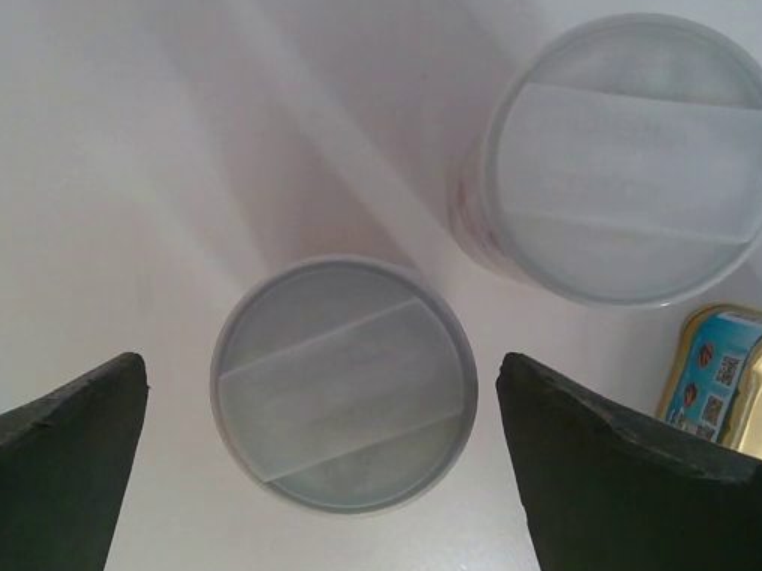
Could you tell me the width of the white lid located at (639, 152)? No need to be exact. 63 mm wide.
Which is closer: the can located at (735, 381), the white lid located at (639, 152)? The white lid, it seems.
